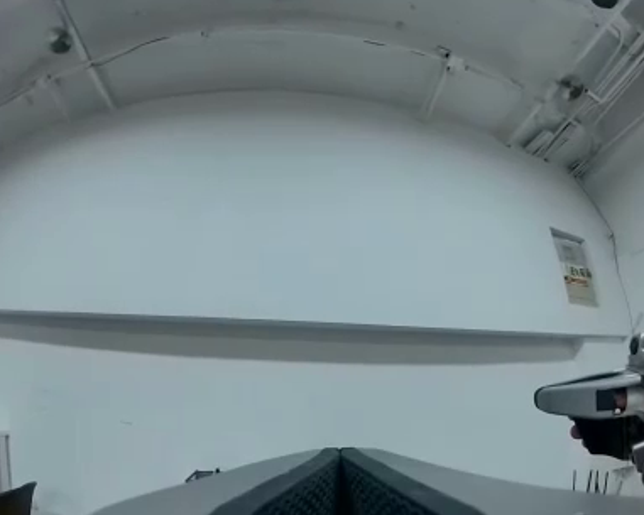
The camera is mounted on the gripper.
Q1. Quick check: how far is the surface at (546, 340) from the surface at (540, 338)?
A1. About 0.2 ft.

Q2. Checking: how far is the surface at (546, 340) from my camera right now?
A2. About 4.1 ft.

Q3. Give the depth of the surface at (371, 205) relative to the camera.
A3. About 4.3 ft.

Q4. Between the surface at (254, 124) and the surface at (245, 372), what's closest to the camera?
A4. The surface at (245, 372).

